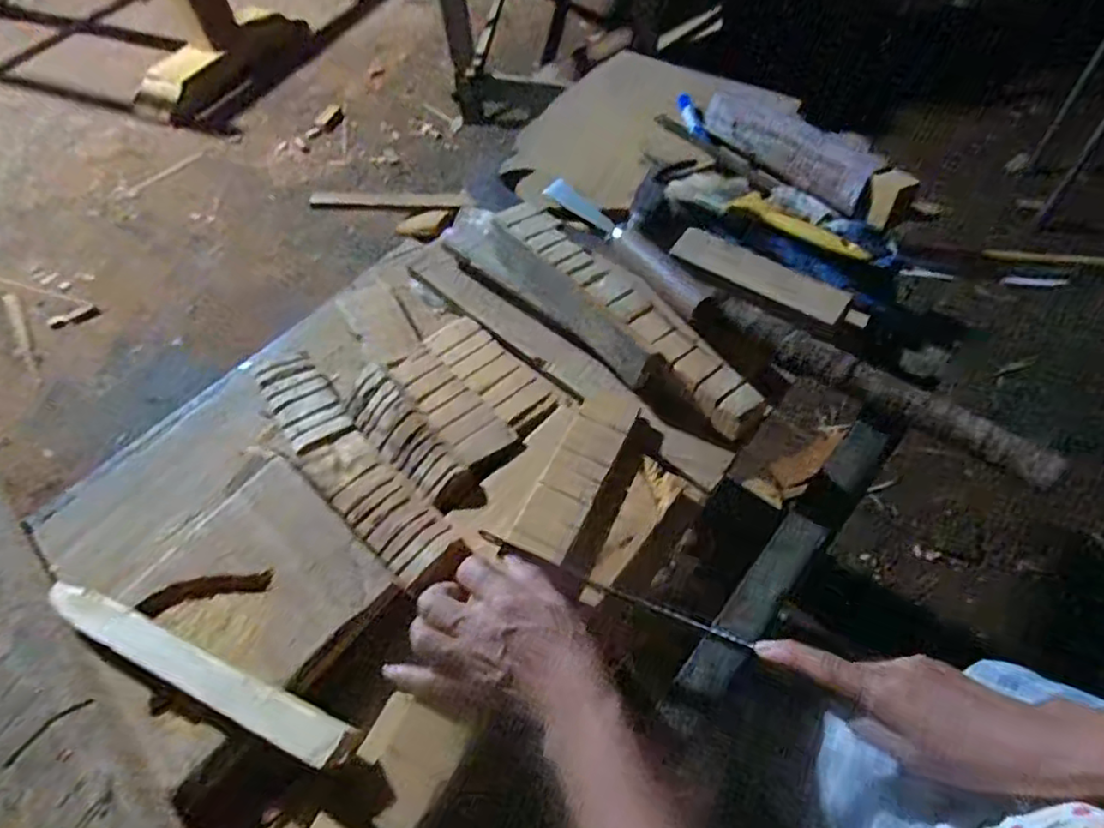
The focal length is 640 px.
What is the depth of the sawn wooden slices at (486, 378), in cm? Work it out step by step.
Edge pixels: (443, 325), (544, 418)
Physical size ≈ 12.0 cm
Size in pixels = √((544 − 443)² + (418 − 325)²) = 137 px
Depth = focal length × physical size ÷ size in pixels = 640 × 12.0 ÷ 137 = 56.1 cm
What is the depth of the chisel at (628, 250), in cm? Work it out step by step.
Edge pixels: (549, 183), (698, 305)
Physical size ≈ 18.2 cm
Size in pixels = √((698 − 549)² + (305 − 183)²) = 193 px
Depth = focal length × physical size ÷ size in pixels = 640 × 18.2 ÷ 193 = 60.4 cm
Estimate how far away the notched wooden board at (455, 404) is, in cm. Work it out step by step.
Edge pixels: (400, 361), (502, 464)
Physical size ≈ 12.1 cm
Size in pixels = √((502 − 400)² + (464 − 361)²) = 145 px
Depth = focal length × physical size ÷ size in pixels = 640 × 12.1 ÷ 145 = 53.4 cm
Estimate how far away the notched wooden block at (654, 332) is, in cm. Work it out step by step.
Edge pixels: (518, 204), (754, 431)
Physical size ≈ 28.2 cm
Size in pixels = √((754 − 518)² + (431 − 204)²) = 327 px
Depth = focal length × physical size ÷ size in pixels = 640 × 28.2 ÷ 327 = 55.2 cm
